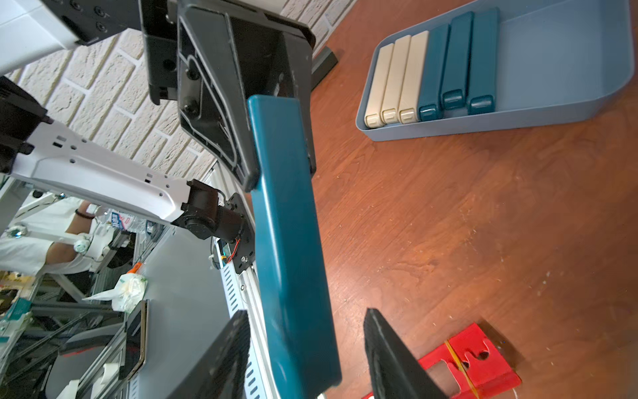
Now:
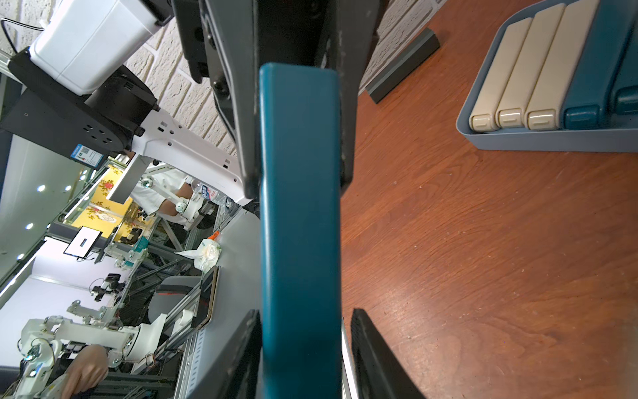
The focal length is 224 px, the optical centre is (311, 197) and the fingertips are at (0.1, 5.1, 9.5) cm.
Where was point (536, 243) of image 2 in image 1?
[416, 203]
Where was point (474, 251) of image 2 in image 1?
[381, 218]
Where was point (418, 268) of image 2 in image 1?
[345, 242]
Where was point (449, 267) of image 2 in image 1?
[366, 235]
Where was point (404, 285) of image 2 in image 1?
[336, 259]
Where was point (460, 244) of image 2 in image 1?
[371, 215]
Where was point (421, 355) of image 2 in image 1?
[355, 311]
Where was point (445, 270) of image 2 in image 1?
[363, 238]
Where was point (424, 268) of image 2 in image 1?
[348, 241]
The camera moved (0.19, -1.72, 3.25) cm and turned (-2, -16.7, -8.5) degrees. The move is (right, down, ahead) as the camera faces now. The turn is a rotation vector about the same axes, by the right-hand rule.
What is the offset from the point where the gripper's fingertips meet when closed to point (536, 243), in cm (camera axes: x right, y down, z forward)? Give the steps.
Same point in image 1: (416, 203)
Lens distortion: small
Corrected for the turn = (416, 203) rotated by (2, 16.7, 8.5) degrees = (509, 220)
Disparity in x = 509 - 536 = -27 px
Pixels from centre = 509 - 311 = 198 px
Depth = (focal length * move right - pixels from centre * move ahead) / disparity = (224 * 0.19 - 198 * 3.25) / (-27) = (42.56 - 643.5) / (-27) = -600.94 / (-27) = 22.3 cm
Right of the camera ~ 22.5 cm
Down from the camera ~ 4.3 cm
From the fingertips = (right, down, depth) - fingertips = (22.5, 4.3, 22.3) - (0.1, 5.1, 9.5) = (22.4, -0.8, 12.8) cm
Would the fingertips close on that exact spot? no
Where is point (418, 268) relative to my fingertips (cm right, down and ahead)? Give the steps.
Same point in image 1: (345, 242)
Lens distortion: small, but non-square pixels can throw off triangulation
Estimated depth ~ 29.2 cm
Right of the camera ~ 14.1 cm
Down from the camera ~ 8.6 cm
From the fingertips = (right, down, depth) - fingertips = (14.1, 8.6, 29.2) - (0.1, 5.1, 9.5) = (14.0, 3.5, 19.7) cm
Would the fingertips close on that exact spot? no
